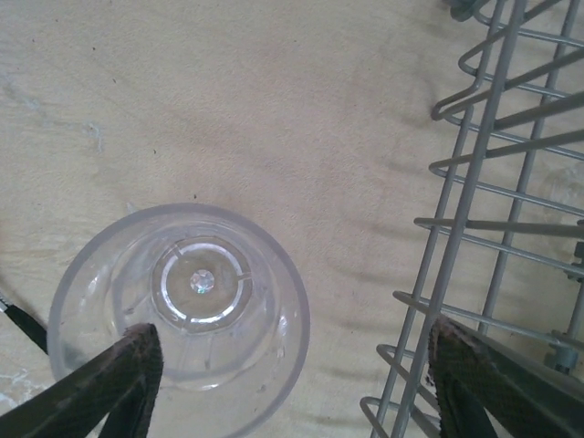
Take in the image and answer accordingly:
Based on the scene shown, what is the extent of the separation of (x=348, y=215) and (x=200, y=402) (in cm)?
14.0

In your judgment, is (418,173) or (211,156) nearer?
(211,156)

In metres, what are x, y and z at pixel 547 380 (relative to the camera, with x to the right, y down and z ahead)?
(0.045, 0.028, 0.061)

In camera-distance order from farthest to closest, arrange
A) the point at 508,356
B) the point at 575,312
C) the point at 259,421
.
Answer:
the point at 575,312 > the point at 259,421 > the point at 508,356

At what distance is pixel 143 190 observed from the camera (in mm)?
199

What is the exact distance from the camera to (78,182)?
0.193 metres

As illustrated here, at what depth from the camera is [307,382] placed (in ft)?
0.704

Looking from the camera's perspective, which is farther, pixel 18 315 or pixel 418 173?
pixel 418 173

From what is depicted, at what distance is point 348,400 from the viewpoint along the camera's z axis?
219mm

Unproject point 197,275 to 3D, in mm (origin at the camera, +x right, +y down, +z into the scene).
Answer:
(-52, 33, 203)

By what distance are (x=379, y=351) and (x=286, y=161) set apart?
13.0 cm

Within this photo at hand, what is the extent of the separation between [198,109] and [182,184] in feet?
0.144

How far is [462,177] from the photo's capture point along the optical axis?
22.6cm

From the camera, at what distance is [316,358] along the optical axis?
0.707 ft

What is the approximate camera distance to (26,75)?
0.618 ft

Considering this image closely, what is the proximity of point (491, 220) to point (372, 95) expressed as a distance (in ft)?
0.368

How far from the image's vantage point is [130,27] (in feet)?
0.647
